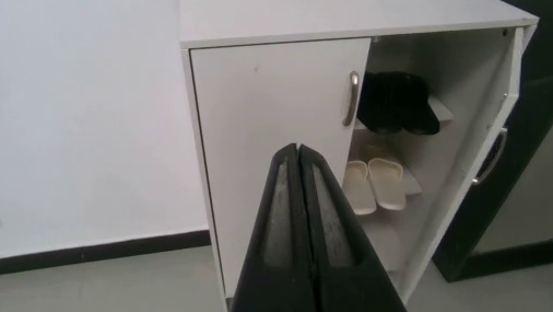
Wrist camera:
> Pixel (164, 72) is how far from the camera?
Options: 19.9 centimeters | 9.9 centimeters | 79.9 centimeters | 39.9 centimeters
79.9 centimeters
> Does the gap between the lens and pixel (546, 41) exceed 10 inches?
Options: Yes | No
Yes
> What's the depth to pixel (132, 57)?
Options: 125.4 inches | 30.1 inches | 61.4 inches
30.1 inches
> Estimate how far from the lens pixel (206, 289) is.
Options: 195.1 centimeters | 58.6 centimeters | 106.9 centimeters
106.9 centimeters
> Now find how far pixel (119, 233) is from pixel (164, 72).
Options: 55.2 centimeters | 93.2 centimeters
55.2 centimeters
